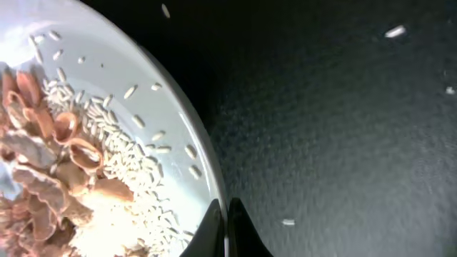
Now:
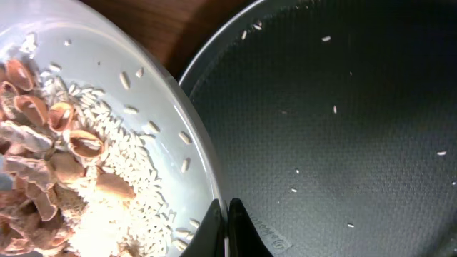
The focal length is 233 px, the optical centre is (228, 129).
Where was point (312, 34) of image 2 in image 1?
out of view
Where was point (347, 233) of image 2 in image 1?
[290, 237]
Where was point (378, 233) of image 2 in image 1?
[345, 228]
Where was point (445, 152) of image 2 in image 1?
[404, 28]
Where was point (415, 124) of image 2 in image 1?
out of view
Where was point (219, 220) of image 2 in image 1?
on the gripper
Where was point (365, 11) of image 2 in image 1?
out of view
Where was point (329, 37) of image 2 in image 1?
out of view
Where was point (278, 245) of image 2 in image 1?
out of view
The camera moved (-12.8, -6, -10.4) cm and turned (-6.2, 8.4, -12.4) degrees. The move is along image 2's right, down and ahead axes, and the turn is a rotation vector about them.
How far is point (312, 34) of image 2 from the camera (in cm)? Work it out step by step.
Match in image 1: out of view, so can't triangulate
Estimated depth ≈ 19.1 cm
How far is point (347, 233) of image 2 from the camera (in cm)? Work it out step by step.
Match in image 1: (290, 237)
Lens distortion: small
Corrected for the turn = (290, 237) rotated by (6.2, -8.4, 12.4) degrees = (233, 212)
Shift in x = 233 - 347 = -114 px
Pixels from centre = 233 - 228 = 5 px
Depth = (focal length · move right - pixels from centre · move ahead) / shift = (233 · (-12.8) - 5 · (-10.4)) / (-114) = (-2982.4 - (-52)) / (-114) = -2930.4 / (-114) = 25.7 cm
